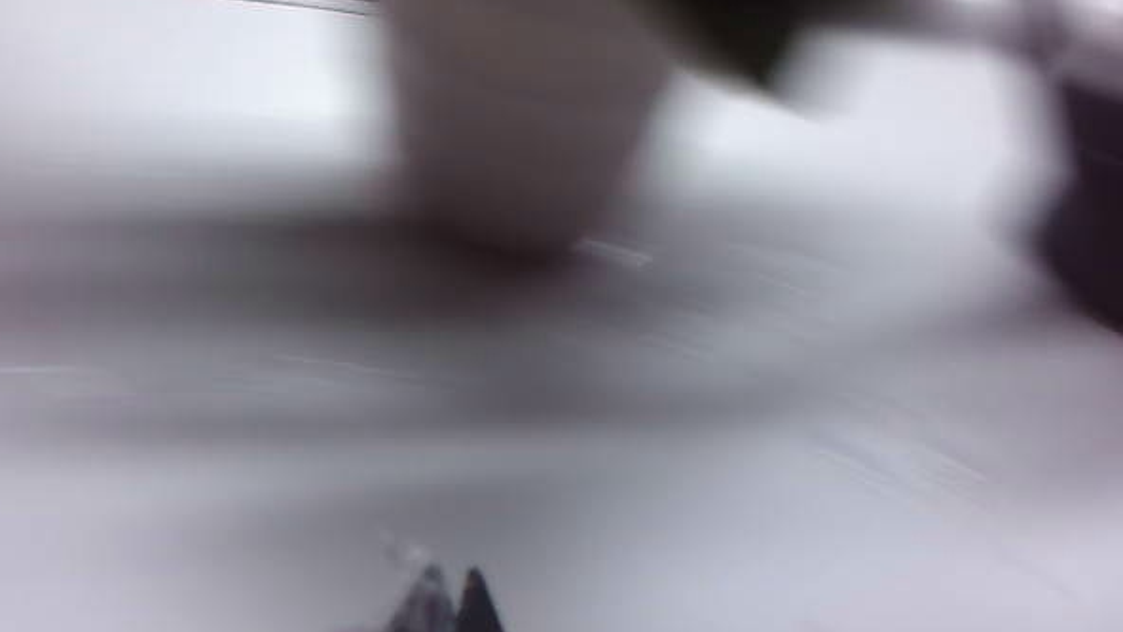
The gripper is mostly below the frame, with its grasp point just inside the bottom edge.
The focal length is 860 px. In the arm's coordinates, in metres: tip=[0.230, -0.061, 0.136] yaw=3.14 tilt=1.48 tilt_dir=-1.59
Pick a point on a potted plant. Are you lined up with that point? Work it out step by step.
Potted plant: pixel (516, 86)
Where the gripper would land, going straight down: below the image
Error right in the image ≈ 0.008 m
Error up in the image ≈ 0.203 m
Image right, in the arm's axes = (cos(yaw), sin(yaw)) = (cos(3.14), sin(3.14)) = (-1.000, 0.002)
Image up, in the arm's axes = (-sin(yaw), cos(yaw)) = (-0.002, -1.000)
Move = error right * image right + error up * image up = 0.008 * (-1.000, 0.002) + 0.203 * (-0.002, -1.000) = (-0.008, -0.203) m
Goal = tip + move = (0.230, -0.061) + (-0.008, -0.203) = (0.222, -0.264) m
Length of the move = sqrt((-0.008)^2 + (-0.203)^2) = 0.203 m
Lined up (within 0.02 m)? 0.203 >= 0.02, so no
